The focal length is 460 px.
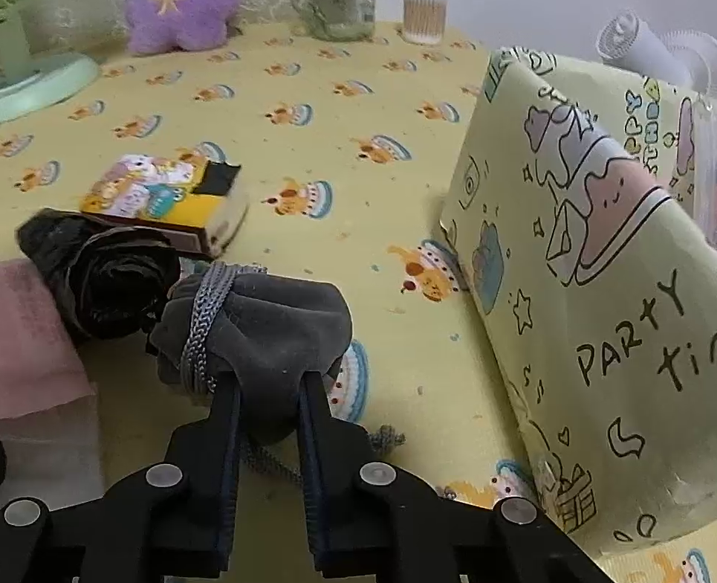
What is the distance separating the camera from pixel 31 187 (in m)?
0.24

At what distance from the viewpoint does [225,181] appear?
0.21 meters

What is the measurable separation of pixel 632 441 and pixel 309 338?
0.287ft

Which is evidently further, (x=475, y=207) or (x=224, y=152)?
(x=224, y=152)

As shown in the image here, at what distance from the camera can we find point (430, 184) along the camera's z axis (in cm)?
26.3

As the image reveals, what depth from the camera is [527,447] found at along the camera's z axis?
0.14 m

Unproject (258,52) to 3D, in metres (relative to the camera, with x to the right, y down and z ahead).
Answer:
(-0.101, -0.262, 0.445)

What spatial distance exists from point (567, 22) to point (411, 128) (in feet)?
1.88

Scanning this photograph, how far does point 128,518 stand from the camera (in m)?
0.06

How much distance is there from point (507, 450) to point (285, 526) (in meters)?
0.08

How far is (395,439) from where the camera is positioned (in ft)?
0.49

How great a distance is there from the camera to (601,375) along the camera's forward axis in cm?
10.0

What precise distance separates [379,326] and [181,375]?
8.8 cm

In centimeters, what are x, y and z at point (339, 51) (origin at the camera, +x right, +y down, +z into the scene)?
(-1.1, -26.2, 45.6)

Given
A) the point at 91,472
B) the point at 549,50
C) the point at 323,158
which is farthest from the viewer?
the point at 549,50

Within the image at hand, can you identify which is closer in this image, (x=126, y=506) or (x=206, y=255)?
(x=126, y=506)

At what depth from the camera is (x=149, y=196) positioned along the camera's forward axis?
0.636 feet

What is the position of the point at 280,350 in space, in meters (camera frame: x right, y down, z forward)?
(-0.020, 0.015, 0.118)

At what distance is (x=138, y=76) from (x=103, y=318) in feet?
1.22

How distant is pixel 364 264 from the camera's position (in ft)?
0.69

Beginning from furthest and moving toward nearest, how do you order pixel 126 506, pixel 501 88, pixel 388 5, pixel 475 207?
pixel 388 5 → pixel 475 207 → pixel 501 88 → pixel 126 506

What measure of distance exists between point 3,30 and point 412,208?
1.468 feet

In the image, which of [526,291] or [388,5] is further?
[388,5]
